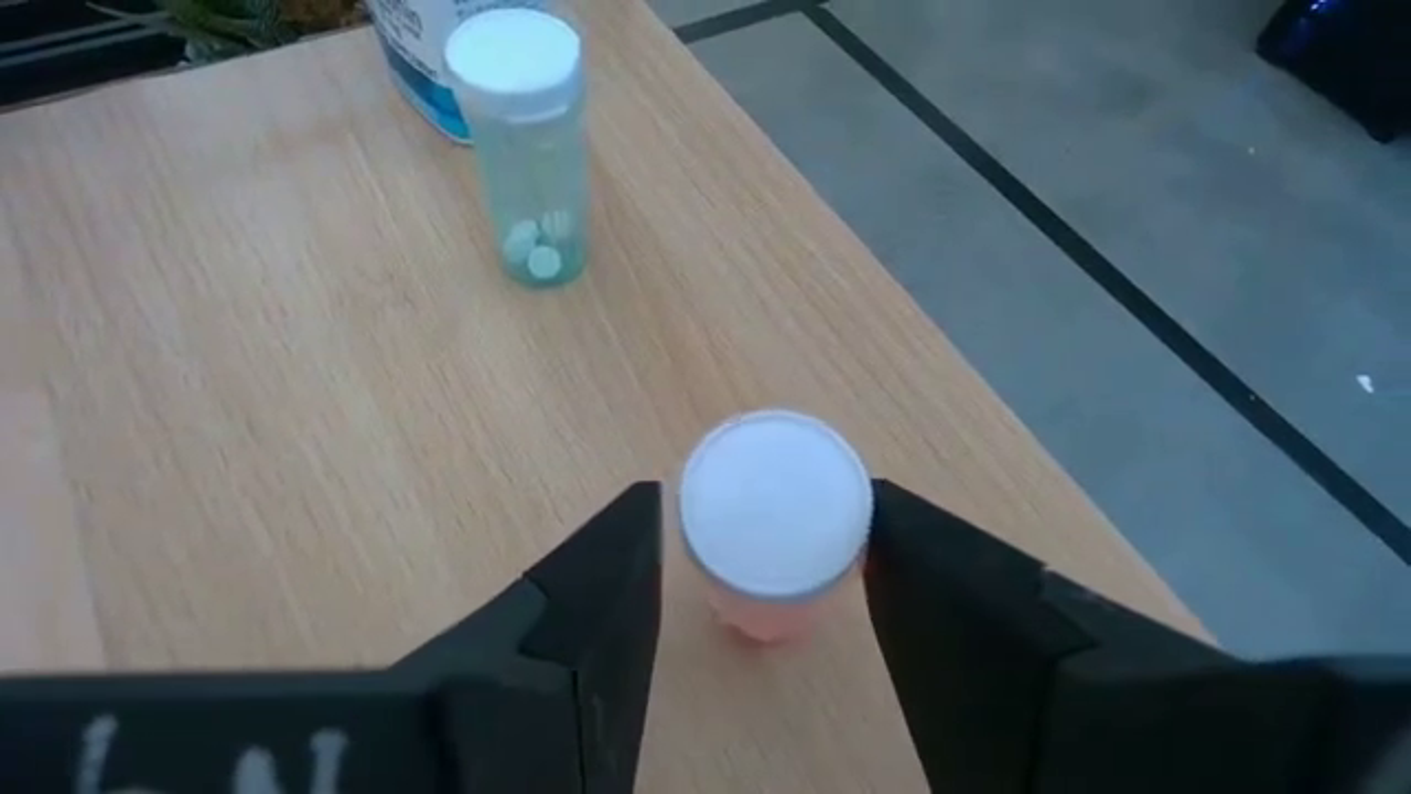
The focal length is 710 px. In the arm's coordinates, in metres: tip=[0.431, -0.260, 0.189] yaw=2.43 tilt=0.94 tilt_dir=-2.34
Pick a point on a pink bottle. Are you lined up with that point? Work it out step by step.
Pink bottle: at (772, 541)
Going straight down, the gripper lands at: (772, 511)
Error right in the image ≈ -0.004 m
Error up in the image ≈ -0.011 m
Image right, in the arm's axes = (cos(yaw), sin(yaw)) = (cos(2.43), sin(2.43)) = (-0.757, 0.653)
Image up, in the arm's axes = (-sin(yaw), cos(yaw)) = (-0.653, -0.757)
Move = error right × image right + error up × image up = -0.004 × (-0.757, 0.653) + (-0.011) × (-0.653, -0.757) = (0.010, 0.006) m
Goal = tip + move = (0.431, -0.260) + (0.010, 0.006) = (0.441, -0.254) m
Distance to move = √(0.010² + 0.006²) = 0.012 m
Lined up (within 0.02 m)? 0.012 < 0.02, so yes
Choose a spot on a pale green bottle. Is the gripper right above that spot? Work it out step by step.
Pale green bottle: at (532, 164)
Going straight down, the gripper lands at: (772, 511)
Error right in the image ≈ -0.047 m
Error up in the image ≈ 0.074 m
Image right, in the arm's axes = (cos(yaw), sin(yaw)) = (cos(2.43), sin(2.43)) = (-0.757, 0.653)
Image up, in the arm's axes = (-sin(yaw), cos(yaw)) = (-0.653, -0.757)
Move = error right × image right + error up × image up = -0.047 × (-0.757, 0.653) + 0.074 × (-0.653, -0.757) = (-0.013, -0.087) m
Goal = tip + move = (0.431, -0.260) + (-0.013, -0.087) = (0.418, -0.347) m
Distance to move = √((-0.013)² + (-0.087)²) = 0.088 m
Lined up (within 0.02 m)? 0.088 ≥ 0.02, so no
